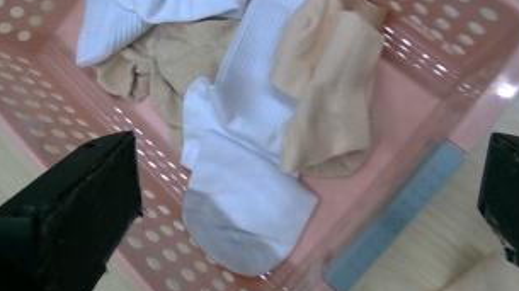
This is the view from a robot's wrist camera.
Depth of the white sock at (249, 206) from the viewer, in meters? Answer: about 0.239m
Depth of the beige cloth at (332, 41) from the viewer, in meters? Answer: about 0.213m
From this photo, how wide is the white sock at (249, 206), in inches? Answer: about 3.1in
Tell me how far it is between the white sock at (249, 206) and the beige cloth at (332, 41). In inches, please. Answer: about 4.5in
